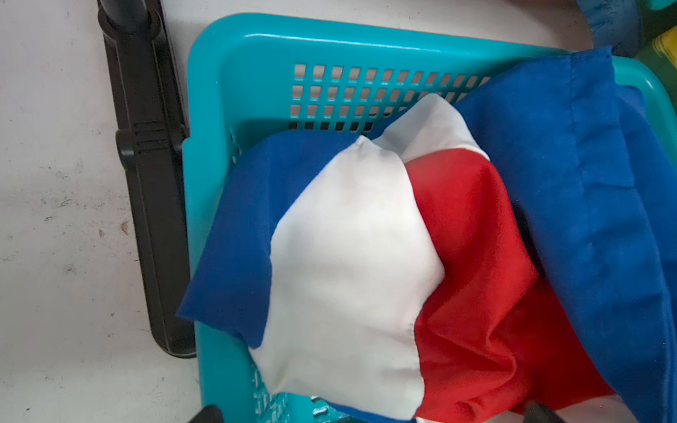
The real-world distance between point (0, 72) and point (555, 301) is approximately 14 in.
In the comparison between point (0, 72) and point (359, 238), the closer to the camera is point (359, 238).
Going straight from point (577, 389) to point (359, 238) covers 5 in.
